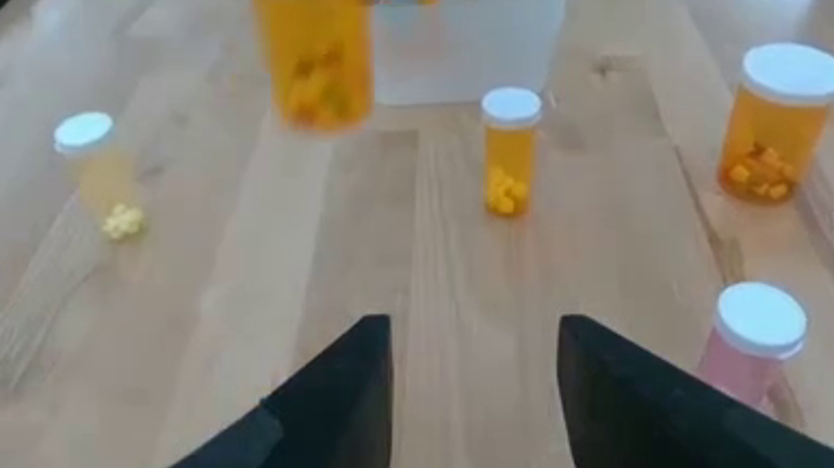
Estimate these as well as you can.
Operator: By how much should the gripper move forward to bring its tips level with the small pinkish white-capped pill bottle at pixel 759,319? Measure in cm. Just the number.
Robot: 9.9
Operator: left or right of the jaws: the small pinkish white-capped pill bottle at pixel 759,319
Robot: right
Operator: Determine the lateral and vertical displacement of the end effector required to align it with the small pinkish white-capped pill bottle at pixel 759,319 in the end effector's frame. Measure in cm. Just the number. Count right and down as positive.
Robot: (9.7, 4.6)
